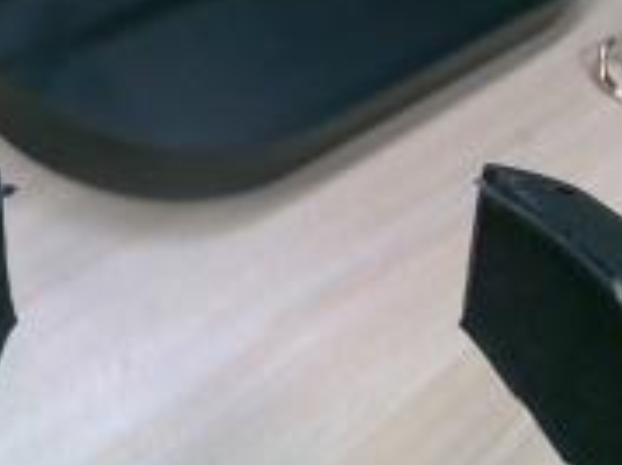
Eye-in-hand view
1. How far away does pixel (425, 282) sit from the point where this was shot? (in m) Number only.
0.248
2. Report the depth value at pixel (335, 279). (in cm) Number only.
23.7
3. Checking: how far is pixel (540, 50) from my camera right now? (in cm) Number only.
32.3
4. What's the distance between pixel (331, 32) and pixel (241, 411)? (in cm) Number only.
15.1
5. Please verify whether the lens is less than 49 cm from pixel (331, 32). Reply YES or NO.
YES
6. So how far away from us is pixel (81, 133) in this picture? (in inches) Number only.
7.9
